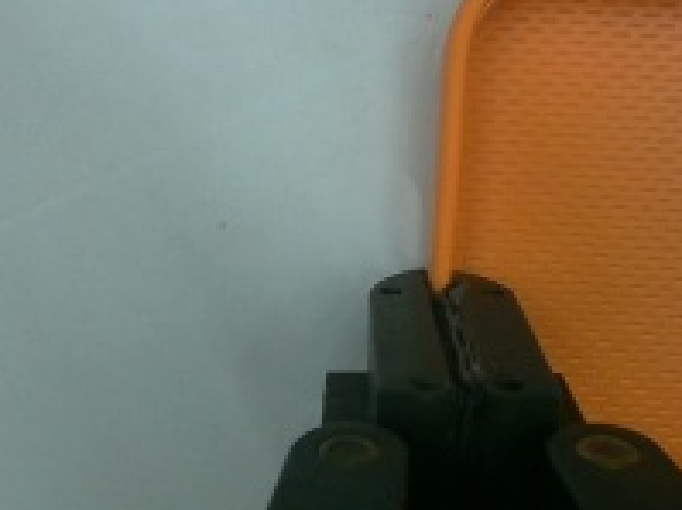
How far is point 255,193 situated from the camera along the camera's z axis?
0.363 ft

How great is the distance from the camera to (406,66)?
0.108 metres

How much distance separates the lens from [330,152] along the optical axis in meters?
0.109

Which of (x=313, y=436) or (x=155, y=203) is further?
(x=155, y=203)

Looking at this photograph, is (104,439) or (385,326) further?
(104,439)

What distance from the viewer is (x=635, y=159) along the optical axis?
106 mm

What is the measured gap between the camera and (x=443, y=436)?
7.2cm

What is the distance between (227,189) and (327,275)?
1.9 cm

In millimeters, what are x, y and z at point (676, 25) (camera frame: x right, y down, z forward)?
(47, -32, 103)

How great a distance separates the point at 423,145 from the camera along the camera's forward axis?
10.9cm

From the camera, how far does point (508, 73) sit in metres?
0.105

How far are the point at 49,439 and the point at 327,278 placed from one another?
0.165ft

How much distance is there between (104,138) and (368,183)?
0.128 feet

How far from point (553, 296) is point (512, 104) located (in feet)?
0.093

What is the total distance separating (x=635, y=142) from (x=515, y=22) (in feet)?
0.079

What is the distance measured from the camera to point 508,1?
10.4 cm

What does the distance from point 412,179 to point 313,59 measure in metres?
0.022

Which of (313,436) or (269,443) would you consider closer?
(313,436)

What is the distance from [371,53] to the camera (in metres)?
0.108

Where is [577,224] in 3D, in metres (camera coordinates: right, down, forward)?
(0.035, -0.004, 0.107)

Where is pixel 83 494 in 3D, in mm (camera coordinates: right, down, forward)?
(-40, 38, 117)
